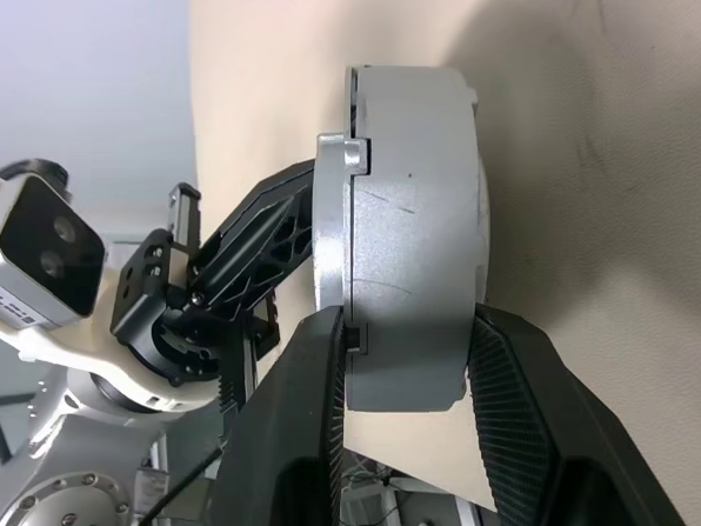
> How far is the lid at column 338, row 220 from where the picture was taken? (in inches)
Looks like 4 inches.
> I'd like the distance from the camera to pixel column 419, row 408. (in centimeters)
10 centimeters or so.
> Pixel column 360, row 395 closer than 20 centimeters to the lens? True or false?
true
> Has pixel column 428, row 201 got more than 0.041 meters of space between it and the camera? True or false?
true
